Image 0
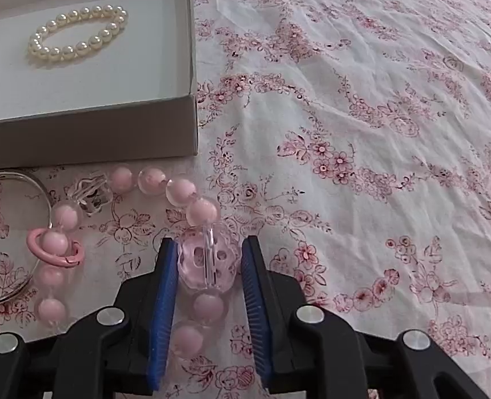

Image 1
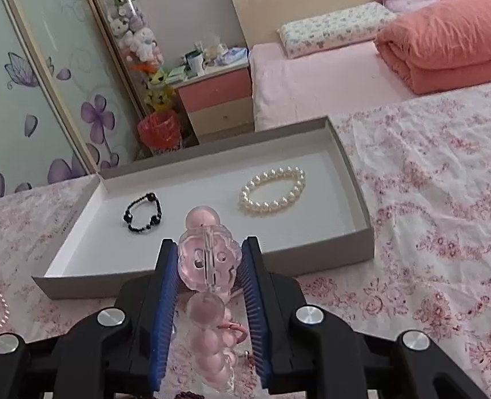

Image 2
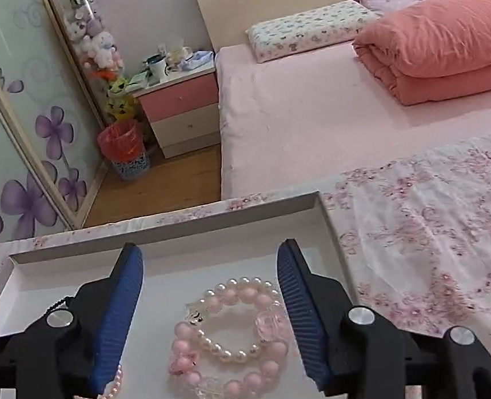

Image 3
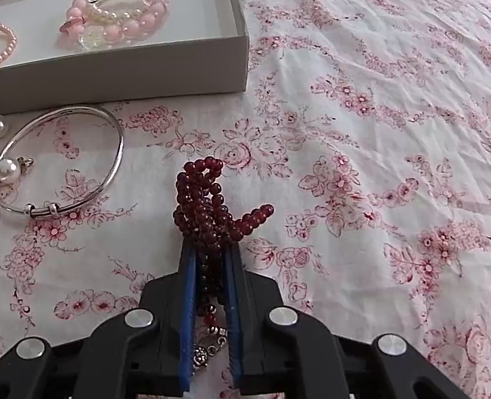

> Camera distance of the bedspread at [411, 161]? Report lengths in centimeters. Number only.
16.1
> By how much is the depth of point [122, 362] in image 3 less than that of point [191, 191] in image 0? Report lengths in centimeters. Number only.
7.5
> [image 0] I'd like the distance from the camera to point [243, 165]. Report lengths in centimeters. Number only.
15.5
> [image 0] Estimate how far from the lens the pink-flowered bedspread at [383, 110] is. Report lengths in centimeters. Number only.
18.3
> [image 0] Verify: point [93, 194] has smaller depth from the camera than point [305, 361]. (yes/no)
no
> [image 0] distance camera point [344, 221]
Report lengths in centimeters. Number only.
14.2
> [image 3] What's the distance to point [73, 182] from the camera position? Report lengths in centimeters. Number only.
14.6
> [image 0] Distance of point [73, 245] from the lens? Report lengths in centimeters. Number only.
12.6
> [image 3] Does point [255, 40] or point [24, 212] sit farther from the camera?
point [255, 40]
